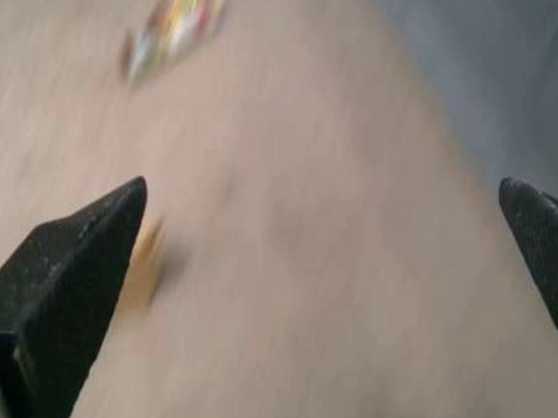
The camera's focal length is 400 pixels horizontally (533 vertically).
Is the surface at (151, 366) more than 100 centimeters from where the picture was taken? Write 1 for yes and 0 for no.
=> 0
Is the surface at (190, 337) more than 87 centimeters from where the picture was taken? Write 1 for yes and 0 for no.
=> 0
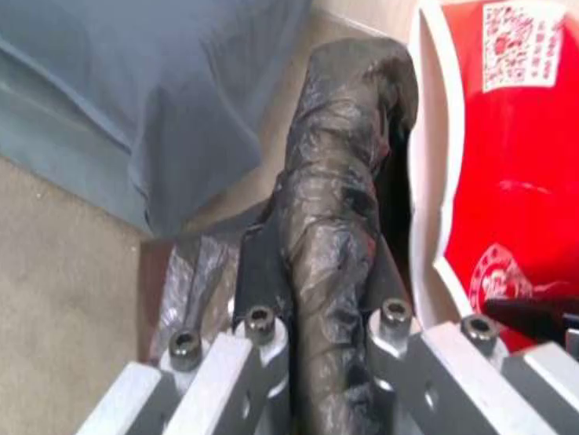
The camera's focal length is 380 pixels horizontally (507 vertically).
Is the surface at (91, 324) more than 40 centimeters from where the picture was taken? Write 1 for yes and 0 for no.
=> 1
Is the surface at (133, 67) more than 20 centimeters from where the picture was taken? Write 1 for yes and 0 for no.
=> 1
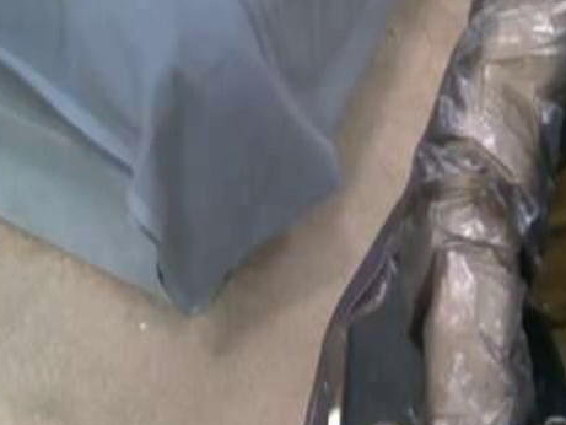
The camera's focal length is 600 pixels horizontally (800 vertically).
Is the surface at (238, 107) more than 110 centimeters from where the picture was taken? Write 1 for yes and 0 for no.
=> 0
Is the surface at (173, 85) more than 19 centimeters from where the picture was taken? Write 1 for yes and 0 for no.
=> 1
